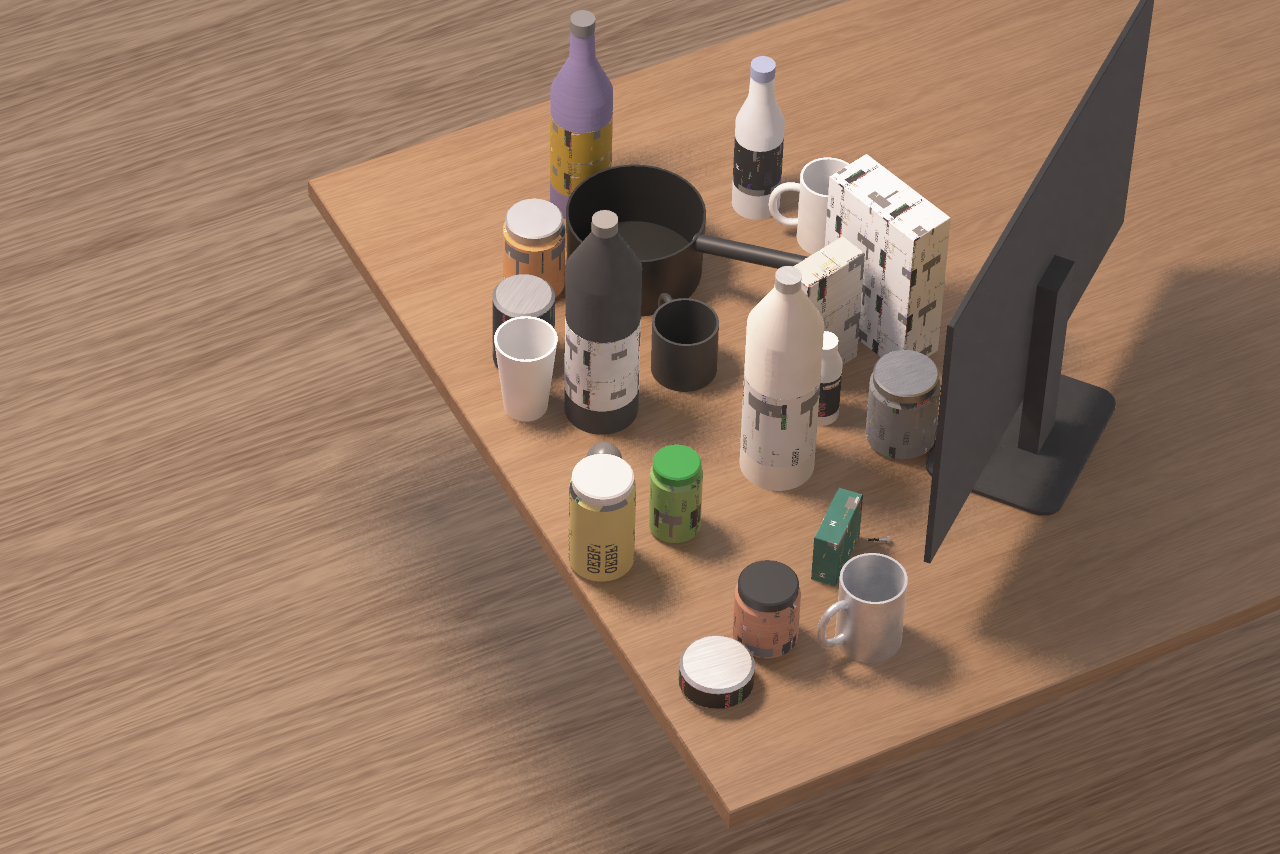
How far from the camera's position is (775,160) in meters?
5.436

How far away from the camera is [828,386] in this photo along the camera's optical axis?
5212mm

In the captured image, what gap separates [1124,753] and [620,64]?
1493mm

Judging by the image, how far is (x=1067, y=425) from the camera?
17.241ft

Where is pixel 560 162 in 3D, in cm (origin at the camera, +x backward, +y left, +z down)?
(-542.8, 9.7, -32.3)

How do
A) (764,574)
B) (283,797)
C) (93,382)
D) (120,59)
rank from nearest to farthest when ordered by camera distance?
(764,574) → (283,797) → (93,382) → (120,59)

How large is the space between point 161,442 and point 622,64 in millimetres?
1025

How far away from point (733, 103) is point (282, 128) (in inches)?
47.23

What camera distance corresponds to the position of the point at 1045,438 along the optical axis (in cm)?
523.5

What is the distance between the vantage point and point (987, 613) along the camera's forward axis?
5064 millimetres

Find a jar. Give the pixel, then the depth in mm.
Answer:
(535, 242), 5311 mm

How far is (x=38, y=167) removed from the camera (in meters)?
6.580

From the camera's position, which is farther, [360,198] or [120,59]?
[120,59]

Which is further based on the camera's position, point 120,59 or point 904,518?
point 120,59

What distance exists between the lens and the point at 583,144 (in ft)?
17.696

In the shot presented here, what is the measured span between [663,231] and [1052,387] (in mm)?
576

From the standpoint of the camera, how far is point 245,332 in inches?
250.18

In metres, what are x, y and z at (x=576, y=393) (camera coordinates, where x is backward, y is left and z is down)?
(-5.209, 0.074, -0.039)
